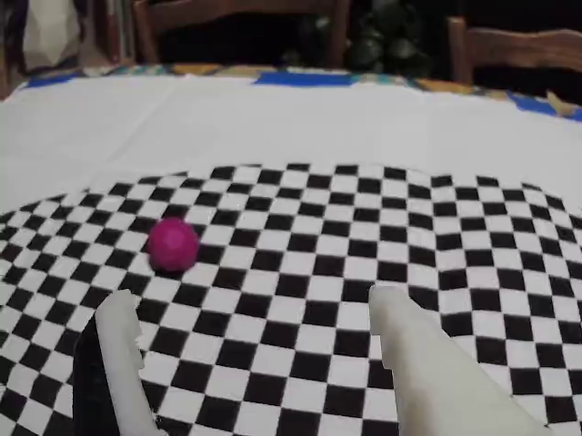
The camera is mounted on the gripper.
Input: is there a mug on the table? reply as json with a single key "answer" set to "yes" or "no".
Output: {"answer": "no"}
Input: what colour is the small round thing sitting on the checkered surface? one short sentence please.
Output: it's a bright pink, close to magenta.
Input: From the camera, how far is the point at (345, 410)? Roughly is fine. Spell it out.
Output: Nine inches
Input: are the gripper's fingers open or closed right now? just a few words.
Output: open, spread apart
